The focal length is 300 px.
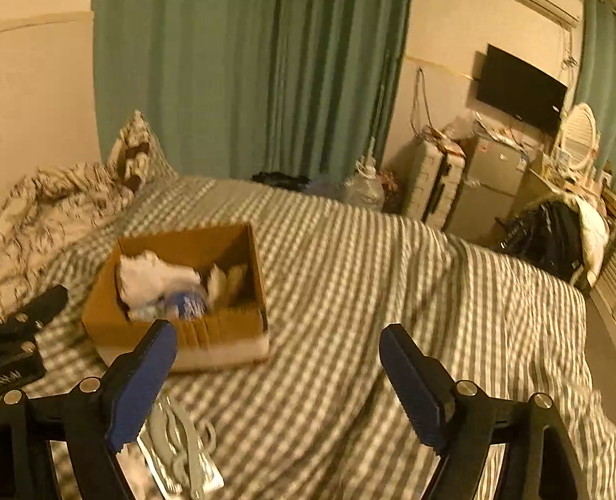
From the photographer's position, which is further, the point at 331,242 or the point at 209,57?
the point at 209,57

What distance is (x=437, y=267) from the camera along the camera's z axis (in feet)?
1.786

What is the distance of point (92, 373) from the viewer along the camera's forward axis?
0.301 m

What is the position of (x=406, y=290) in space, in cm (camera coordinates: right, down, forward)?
(17.8, 7.4, 52.1)

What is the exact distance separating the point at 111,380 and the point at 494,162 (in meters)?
2.053

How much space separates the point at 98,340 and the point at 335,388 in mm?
301

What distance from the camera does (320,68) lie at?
1936 mm

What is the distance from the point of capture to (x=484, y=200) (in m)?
1.720

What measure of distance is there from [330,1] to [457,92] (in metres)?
1.124

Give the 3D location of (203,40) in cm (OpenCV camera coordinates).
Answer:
(-45.4, -96.4, 107.0)

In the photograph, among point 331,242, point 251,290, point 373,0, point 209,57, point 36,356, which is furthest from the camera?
point 373,0

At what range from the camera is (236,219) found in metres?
0.620

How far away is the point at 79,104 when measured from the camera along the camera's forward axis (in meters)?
0.579

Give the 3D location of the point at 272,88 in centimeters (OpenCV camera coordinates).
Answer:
(-24.6, -122.5, 203.0)

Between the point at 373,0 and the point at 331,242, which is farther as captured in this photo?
the point at 373,0

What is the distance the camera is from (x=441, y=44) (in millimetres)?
1591

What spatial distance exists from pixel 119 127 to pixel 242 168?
1.216 m

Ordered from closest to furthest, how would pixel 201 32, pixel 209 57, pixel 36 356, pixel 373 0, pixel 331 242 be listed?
pixel 36 356
pixel 331 242
pixel 201 32
pixel 209 57
pixel 373 0

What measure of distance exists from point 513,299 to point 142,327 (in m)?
0.574

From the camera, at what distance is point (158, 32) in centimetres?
80.1

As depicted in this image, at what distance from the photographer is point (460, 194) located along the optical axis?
1.755m

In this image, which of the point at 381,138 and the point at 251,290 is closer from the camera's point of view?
the point at 251,290

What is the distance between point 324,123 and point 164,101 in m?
1.423
